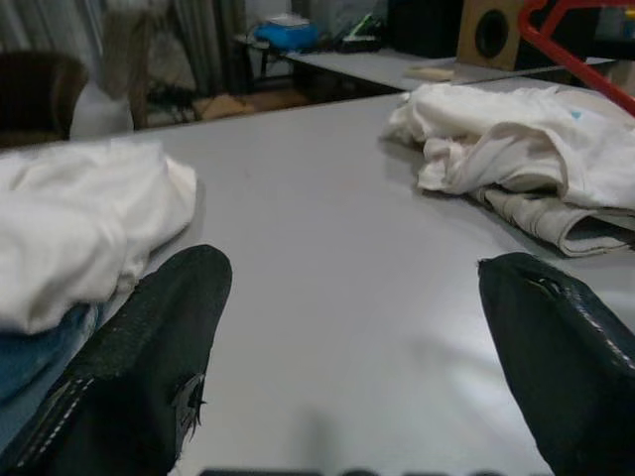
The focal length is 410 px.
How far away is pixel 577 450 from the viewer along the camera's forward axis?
0.068 meters

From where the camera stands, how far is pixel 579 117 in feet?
1.339

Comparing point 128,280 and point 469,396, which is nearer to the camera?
point 469,396

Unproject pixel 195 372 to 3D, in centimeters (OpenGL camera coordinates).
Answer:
(-2.5, -2.6, -8.1)

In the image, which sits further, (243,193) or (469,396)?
(243,193)

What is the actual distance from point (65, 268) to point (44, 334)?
1.71 inches

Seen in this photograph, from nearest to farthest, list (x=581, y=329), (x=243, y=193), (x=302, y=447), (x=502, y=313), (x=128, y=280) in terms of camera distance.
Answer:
(x=581, y=329) → (x=502, y=313) → (x=302, y=447) → (x=128, y=280) → (x=243, y=193)

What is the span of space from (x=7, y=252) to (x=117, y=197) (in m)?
0.092

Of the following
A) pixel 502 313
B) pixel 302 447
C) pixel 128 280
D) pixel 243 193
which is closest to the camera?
pixel 502 313

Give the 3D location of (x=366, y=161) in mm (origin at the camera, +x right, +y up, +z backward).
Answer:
(59, 107, -516)

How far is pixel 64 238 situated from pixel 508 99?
0.454 m

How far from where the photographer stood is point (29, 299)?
0.241 m

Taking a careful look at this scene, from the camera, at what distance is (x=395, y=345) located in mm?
258

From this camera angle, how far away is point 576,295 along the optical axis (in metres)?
0.072

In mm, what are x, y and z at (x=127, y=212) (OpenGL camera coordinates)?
(-156, 26, -324)

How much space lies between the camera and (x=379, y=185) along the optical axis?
453 mm

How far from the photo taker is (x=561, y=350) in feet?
0.231

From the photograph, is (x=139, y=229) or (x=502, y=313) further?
(x=139, y=229)

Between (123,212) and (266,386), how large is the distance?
188mm

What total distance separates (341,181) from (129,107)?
0.990m

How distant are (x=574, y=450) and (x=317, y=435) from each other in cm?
16.2

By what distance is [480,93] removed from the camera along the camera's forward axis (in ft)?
1.559

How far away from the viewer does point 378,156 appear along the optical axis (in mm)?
528
